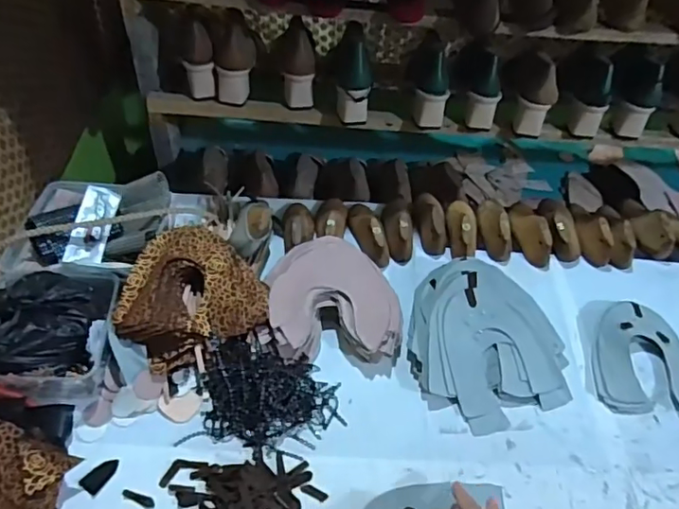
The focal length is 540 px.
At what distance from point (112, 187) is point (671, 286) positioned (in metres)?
0.918

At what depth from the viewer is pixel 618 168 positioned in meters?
1.336

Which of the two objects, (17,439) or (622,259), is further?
(622,259)

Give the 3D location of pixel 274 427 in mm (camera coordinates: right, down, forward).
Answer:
(-81, 213, 668)

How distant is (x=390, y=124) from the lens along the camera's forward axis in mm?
983

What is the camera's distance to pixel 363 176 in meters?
1.108

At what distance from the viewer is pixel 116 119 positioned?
4.565 feet

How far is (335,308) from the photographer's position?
2.518 feet

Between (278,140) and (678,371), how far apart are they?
0.971 metres

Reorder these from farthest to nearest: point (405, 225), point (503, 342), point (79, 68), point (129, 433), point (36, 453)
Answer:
point (79, 68), point (405, 225), point (503, 342), point (129, 433), point (36, 453)

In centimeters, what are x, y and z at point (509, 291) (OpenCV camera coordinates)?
(24.9, 5.5, 79.6)

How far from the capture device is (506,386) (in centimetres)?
72.3

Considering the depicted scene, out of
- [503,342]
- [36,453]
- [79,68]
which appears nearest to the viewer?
[36,453]

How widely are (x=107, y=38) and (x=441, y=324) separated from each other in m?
1.027

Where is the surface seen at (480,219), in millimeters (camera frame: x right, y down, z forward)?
(245, -62, 940)

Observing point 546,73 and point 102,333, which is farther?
point 546,73

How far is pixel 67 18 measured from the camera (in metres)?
1.029

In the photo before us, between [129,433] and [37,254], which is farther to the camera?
[37,254]

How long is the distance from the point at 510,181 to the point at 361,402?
762 millimetres

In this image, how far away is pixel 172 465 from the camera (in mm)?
636

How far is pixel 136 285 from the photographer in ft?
2.366

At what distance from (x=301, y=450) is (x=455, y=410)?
20.6 cm

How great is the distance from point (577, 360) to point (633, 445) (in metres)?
0.127
